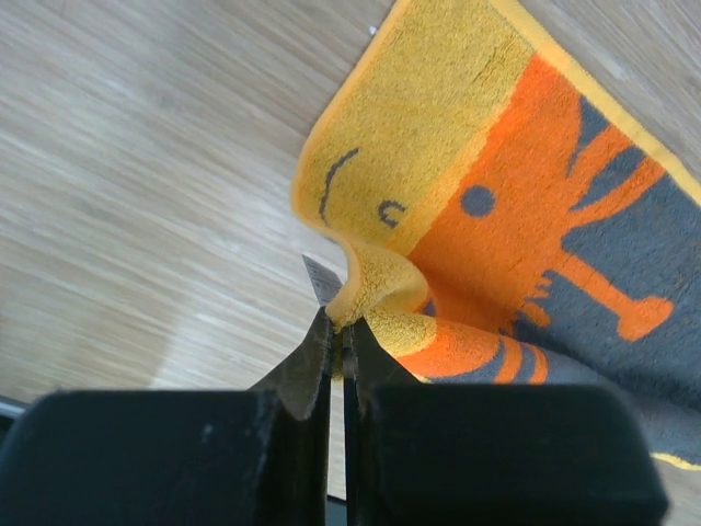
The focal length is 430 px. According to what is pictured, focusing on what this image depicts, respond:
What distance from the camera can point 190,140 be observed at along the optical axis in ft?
0.674

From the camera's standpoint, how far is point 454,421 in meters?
0.033

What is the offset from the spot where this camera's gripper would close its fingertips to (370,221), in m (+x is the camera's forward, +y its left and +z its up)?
(0.086, -0.014, 0.042)

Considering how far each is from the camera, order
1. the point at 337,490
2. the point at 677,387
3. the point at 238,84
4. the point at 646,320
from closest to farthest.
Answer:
the point at 337,490
the point at 238,84
the point at 646,320
the point at 677,387

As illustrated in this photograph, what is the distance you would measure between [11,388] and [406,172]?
0.277 meters

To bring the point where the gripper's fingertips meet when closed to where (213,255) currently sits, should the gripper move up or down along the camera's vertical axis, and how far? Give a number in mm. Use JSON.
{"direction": "up", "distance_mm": 23}

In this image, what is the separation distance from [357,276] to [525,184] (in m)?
0.135

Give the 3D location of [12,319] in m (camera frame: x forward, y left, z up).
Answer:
(0.243, 0.194, -0.031)

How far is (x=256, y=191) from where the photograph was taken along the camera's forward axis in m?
0.221

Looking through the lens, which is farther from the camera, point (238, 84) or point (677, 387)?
point (677, 387)

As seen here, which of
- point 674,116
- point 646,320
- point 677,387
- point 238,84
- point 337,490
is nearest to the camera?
point 337,490

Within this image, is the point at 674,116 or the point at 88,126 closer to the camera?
the point at 88,126

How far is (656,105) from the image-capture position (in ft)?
0.718

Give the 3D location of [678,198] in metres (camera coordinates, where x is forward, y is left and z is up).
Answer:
(0.247, -0.190, 0.039)

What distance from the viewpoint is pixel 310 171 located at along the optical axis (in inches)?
8.59

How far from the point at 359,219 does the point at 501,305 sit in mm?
110

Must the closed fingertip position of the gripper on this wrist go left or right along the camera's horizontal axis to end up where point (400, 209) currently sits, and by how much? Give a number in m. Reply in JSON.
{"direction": "right", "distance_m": 0.030}

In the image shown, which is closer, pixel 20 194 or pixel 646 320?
pixel 20 194

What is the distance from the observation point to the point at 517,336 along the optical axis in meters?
0.285

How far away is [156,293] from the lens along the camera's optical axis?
244 mm

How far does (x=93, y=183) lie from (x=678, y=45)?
11.52 inches

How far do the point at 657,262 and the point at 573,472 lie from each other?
0.295m

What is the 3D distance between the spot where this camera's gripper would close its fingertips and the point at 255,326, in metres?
0.127

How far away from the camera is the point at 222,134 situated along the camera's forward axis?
20.5 centimetres

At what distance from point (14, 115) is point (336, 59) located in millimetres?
148

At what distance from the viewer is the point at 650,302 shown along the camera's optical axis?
0.923 feet

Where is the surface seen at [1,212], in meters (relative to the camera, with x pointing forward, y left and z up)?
(0.213, 0.175, 0.027)
